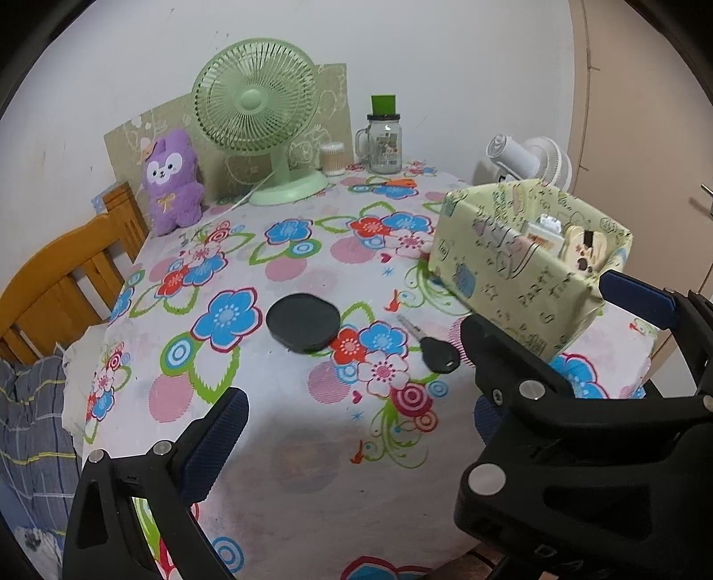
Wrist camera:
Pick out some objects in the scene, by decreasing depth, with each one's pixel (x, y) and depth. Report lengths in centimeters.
white electric fan: [540, 157]; 60.2 cm
cotton swab container: [333, 159]; 54.7 cm
glass mason jar mug: [383, 154]; 52.0 cm
purple plush toy: [174, 192]; 41.6 cm

